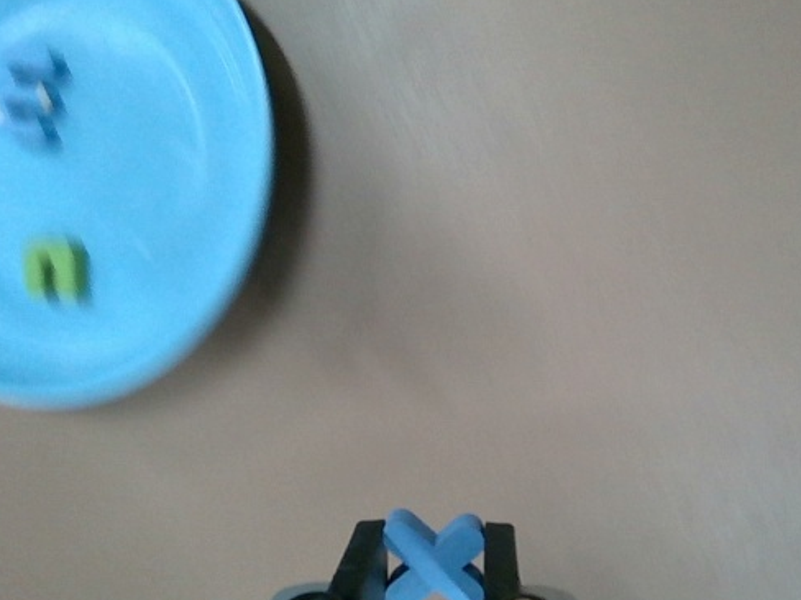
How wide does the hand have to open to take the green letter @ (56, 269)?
2.6 cm.

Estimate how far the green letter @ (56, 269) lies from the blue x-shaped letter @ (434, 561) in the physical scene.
21.4 cm.

